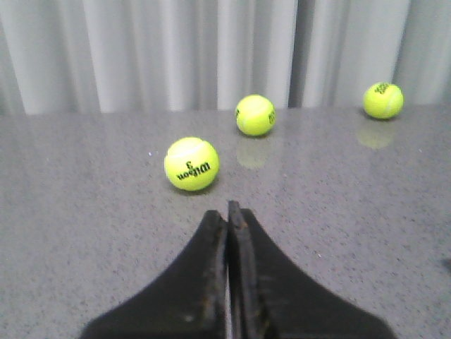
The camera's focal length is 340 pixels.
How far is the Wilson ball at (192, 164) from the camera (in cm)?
41.4
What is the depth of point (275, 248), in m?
0.09
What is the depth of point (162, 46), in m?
0.64
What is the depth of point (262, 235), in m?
0.10
